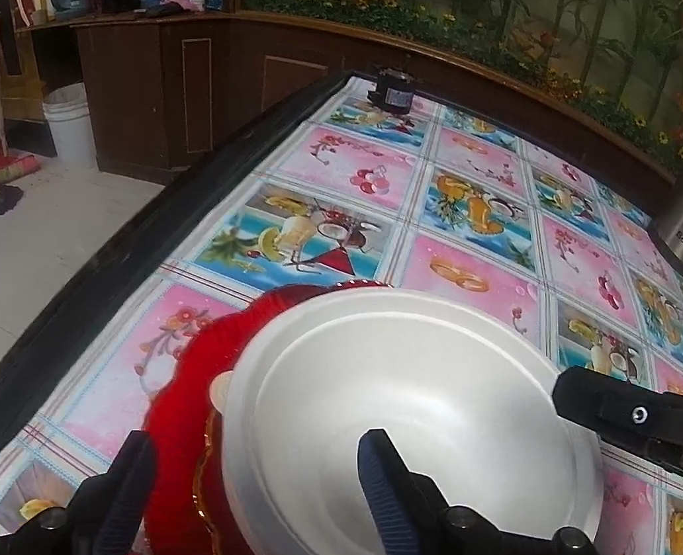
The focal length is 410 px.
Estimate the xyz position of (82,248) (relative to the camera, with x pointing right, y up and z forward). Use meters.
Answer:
(-0.912, 0.130, 1.247)

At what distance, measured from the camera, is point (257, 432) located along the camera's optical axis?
127 mm

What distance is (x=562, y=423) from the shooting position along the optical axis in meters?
0.152

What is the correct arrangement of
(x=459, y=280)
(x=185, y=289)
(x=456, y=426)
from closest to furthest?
(x=456, y=426) < (x=185, y=289) < (x=459, y=280)

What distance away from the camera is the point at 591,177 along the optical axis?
0.621 m

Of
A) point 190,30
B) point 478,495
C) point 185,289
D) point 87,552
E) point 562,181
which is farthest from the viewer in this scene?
point 190,30

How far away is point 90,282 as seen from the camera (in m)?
0.247

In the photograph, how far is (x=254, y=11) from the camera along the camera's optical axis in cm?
119.4

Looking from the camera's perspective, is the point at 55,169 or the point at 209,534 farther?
the point at 55,169

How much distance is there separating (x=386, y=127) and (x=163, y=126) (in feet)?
3.877

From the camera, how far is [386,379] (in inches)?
7.17

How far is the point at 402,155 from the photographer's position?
1.542ft

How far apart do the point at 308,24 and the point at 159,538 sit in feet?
4.602

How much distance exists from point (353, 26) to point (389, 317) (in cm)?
130.0

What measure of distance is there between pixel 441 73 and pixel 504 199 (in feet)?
3.054

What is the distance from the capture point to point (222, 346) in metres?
0.184

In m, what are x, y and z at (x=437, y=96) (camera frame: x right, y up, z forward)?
(0.181, 0.320, 0.664)

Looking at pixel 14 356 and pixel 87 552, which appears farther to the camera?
pixel 14 356

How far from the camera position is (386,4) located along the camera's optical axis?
1.127m

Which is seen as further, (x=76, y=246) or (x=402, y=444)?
(x=76, y=246)

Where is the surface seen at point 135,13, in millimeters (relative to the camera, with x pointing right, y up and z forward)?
(-667, 999, 1119)

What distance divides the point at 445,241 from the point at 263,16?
1226 millimetres

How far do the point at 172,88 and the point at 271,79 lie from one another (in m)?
0.361
